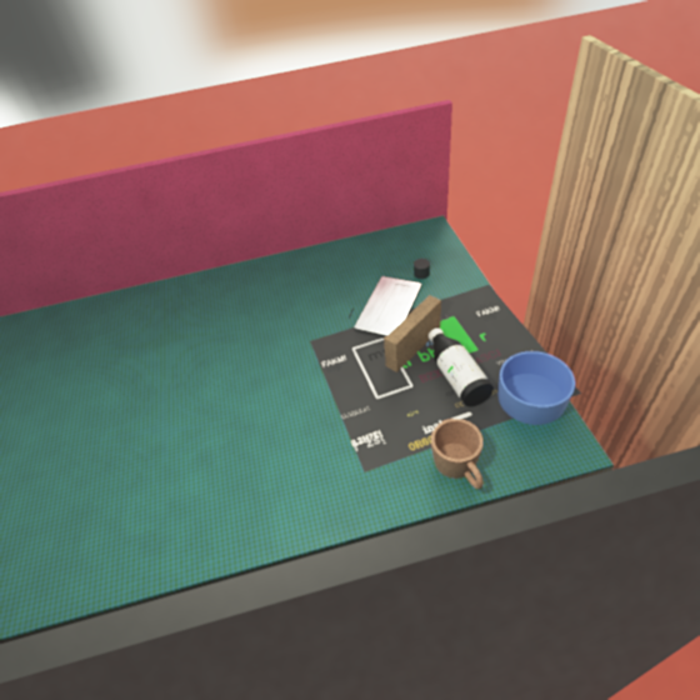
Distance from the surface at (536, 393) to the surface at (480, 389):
12.6 centimeters
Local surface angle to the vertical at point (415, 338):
0°
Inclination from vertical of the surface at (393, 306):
90°
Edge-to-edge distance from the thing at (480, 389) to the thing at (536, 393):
1.1 centimeters
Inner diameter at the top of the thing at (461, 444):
7.6 centimeters
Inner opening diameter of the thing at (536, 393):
12.4 centimeters
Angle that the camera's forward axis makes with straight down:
43°
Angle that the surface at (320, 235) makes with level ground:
89°
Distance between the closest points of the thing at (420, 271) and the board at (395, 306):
3.1 centimeters
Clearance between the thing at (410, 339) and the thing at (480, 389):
0.9 centimeters
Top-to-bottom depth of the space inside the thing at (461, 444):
6.3 centimeters
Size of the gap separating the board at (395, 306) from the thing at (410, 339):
2.5 centimeters
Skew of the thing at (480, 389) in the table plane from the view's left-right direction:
69°
